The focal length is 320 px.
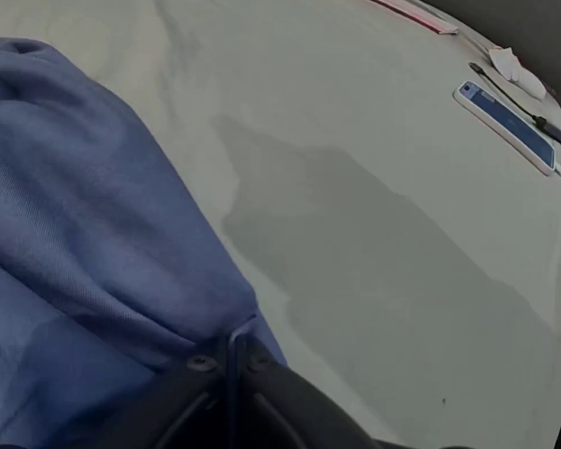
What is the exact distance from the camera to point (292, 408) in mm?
71

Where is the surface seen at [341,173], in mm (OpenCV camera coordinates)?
(38, -31, 198)

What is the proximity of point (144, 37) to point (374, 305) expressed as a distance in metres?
0.280

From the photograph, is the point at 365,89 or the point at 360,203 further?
the point at 365,89

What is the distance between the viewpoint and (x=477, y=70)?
417 mm

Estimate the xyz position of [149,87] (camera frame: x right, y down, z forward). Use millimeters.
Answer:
(-90, -96, 200)

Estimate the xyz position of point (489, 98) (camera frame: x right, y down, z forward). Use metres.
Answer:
(0.282, -0.157, 0.353)

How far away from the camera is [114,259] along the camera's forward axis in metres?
0.111

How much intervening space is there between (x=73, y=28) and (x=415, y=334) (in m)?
0.373

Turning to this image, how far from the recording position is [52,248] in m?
0.099

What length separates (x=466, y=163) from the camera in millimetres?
254

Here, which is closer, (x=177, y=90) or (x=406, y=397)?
(x=406, y=397)

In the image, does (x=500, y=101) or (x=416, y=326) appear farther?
(x=500, y=101)

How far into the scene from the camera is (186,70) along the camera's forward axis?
221mm

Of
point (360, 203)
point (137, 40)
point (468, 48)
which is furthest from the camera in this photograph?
point (468, 48)

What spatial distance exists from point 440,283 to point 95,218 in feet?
0.583

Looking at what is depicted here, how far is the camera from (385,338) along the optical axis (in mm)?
143

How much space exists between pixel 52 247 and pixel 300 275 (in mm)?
107

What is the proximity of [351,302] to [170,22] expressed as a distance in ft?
0.992

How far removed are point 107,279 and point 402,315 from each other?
0.445ft

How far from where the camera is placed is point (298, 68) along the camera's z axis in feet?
0.872

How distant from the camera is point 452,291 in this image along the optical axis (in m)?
0.171

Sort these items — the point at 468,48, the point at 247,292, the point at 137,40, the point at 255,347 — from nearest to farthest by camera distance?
1. the point at 255,347
2. the point at 247,292
3. the point at 137,40
4. the point at 468,48
